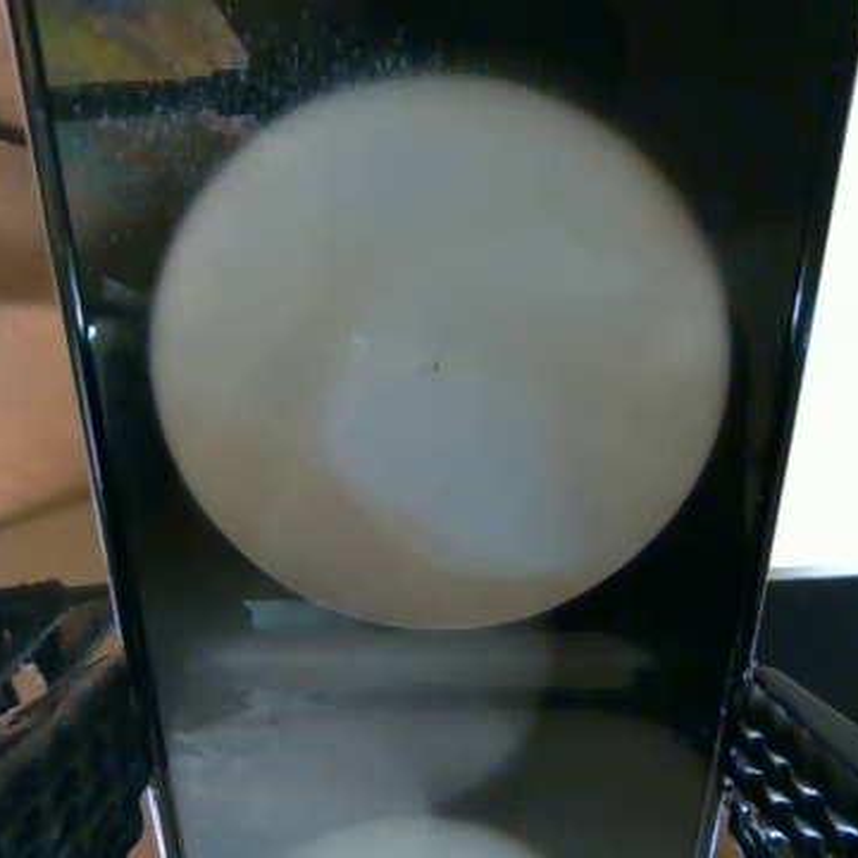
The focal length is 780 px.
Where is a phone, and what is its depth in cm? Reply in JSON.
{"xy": [437, 218], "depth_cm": 7.1}
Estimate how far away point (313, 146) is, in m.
0.069
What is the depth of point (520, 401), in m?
0.077
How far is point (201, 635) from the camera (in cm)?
8.8
